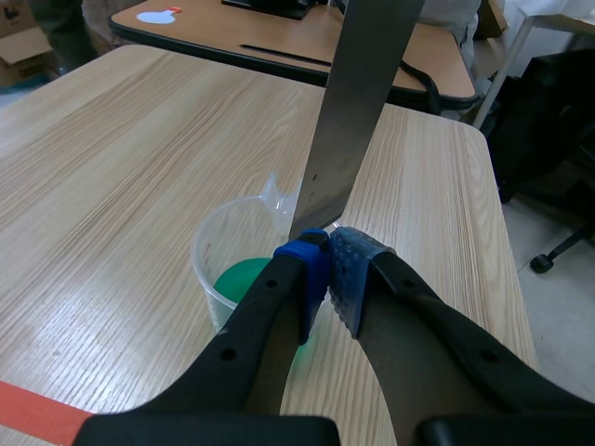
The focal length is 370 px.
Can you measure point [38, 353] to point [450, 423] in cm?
28.4
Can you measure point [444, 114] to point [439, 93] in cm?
3.6
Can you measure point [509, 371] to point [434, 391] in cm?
1.8
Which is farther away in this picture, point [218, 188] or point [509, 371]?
point [218, 188]
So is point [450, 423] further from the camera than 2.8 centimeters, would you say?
yep
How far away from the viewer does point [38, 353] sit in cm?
24.4
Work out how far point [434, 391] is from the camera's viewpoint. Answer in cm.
7.5
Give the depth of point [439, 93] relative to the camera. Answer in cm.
58.6
